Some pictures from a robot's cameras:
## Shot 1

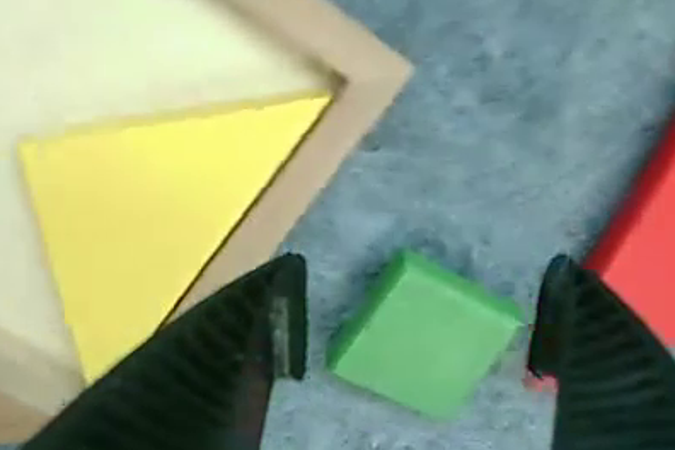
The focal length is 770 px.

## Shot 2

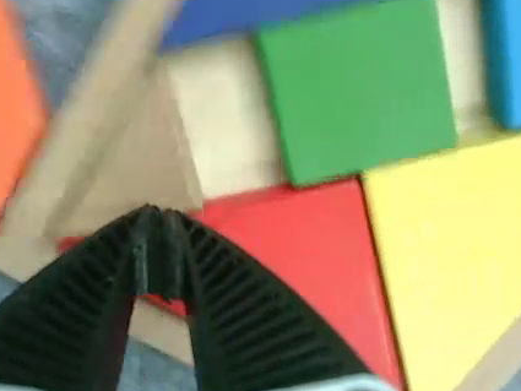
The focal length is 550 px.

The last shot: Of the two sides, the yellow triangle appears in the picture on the right.
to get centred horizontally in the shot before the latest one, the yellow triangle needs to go right.
